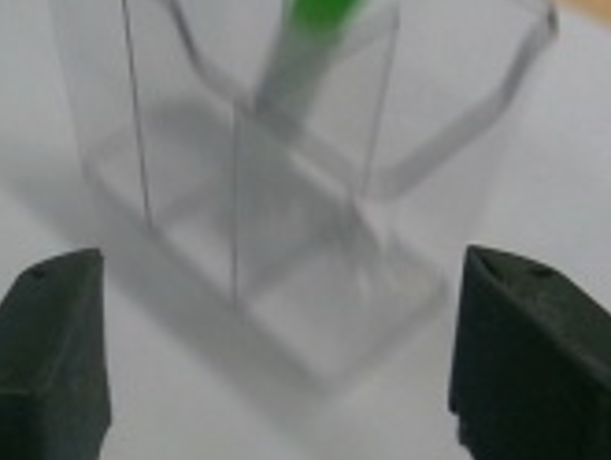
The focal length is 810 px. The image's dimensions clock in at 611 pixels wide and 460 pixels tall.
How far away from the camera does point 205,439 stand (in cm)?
22.1

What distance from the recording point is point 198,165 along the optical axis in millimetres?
225

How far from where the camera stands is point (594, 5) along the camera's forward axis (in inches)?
15.80

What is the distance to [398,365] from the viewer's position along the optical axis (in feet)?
0.796

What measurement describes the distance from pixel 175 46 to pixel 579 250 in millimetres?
157

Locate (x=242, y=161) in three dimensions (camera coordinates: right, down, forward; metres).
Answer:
(-0.017, -0.017, 0.205)

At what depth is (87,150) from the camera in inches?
10.62

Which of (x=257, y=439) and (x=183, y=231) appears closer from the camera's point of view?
(x=257, y=439)

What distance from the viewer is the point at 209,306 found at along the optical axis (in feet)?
0.820

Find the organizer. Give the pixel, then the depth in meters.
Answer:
[298,139], 0.188 meters

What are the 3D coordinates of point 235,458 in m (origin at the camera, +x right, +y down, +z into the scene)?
(-0.020, 0.063, 0.218)

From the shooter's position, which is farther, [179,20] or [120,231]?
[120,231]

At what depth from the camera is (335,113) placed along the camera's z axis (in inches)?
9.01

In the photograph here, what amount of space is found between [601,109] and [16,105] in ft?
0.743

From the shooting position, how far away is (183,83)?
0.203m

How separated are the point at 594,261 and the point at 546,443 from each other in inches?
8.17

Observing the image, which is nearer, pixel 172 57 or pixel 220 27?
pixel 172 57

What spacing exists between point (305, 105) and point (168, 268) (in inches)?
2.96
